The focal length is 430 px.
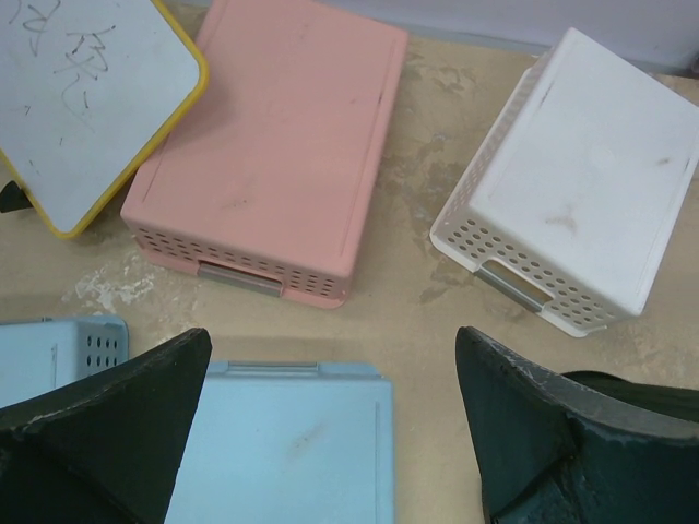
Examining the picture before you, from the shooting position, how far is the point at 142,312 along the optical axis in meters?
0.396

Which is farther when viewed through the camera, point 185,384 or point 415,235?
point 415,235

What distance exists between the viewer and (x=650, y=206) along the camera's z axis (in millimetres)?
418

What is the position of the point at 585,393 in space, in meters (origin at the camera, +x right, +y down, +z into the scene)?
(0.049, 0.027, 0.089)

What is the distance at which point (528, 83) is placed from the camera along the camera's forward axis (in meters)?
0.471

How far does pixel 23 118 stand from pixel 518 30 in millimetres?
570

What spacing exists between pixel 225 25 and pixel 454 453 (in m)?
0.461

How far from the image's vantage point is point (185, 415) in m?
0.125

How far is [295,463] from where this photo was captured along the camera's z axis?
1.008 feet

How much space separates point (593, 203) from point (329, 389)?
1.004ft

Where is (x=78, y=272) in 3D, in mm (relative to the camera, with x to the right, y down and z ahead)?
(-260, 6, 395)

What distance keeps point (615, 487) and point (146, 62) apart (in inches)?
15.22

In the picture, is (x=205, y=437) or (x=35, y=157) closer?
(x=205, y=437)

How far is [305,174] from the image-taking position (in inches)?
14.44

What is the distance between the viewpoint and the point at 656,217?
16.39 inches

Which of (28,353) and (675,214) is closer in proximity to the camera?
(28,353)

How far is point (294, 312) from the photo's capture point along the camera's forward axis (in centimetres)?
41.9
